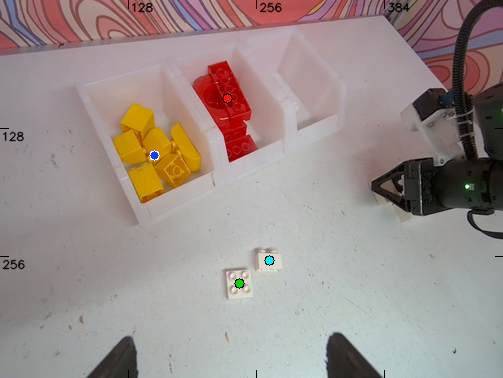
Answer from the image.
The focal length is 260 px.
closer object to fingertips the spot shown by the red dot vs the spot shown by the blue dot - the spot shown by the blue dot
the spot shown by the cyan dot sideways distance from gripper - right by 56 millimetres
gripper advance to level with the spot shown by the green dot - 190 millimetres
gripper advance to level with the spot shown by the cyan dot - 211 millimetres
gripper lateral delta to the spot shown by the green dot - right by 16 millimetres
